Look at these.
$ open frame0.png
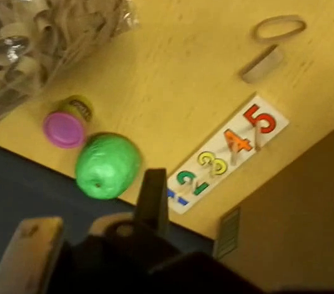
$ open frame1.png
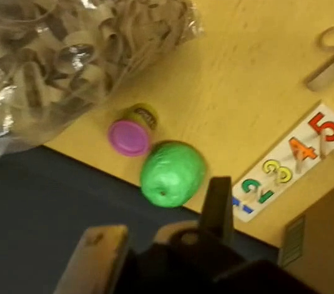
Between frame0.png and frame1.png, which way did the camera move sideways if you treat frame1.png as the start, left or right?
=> right
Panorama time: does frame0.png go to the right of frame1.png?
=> yes
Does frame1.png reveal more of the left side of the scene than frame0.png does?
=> yes
